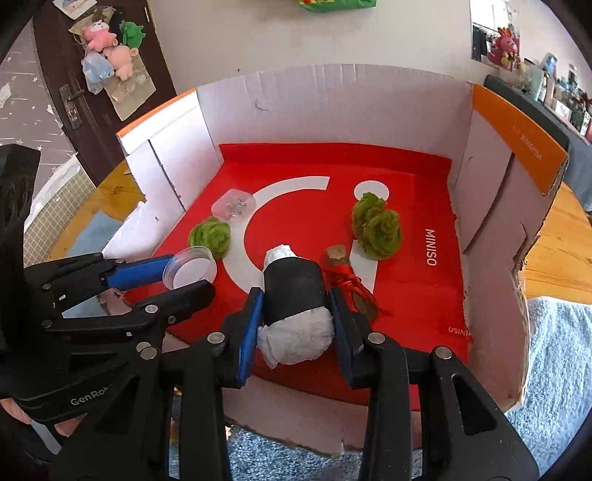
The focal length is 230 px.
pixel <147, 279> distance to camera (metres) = 0.138
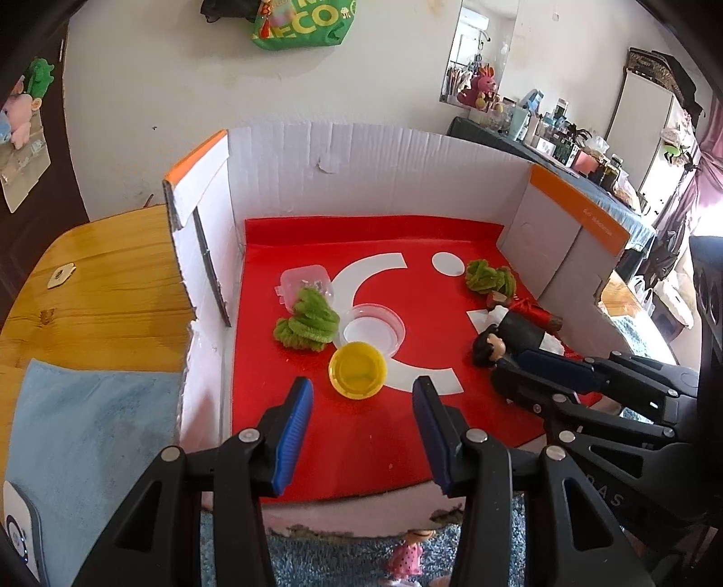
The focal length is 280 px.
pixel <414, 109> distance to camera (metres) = 0.951
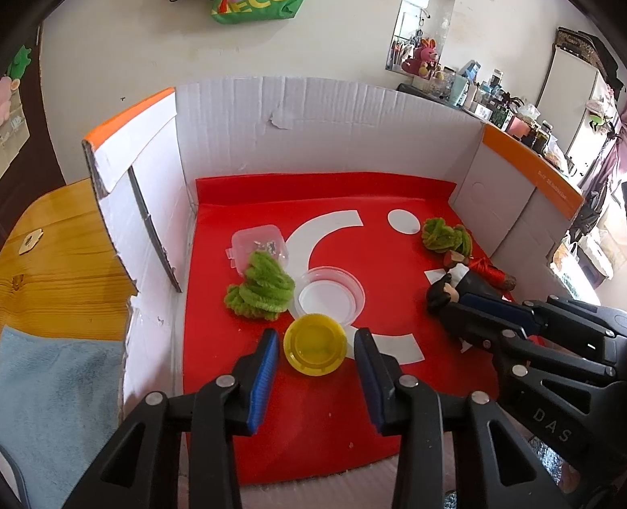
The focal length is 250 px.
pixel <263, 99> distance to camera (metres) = 0.150
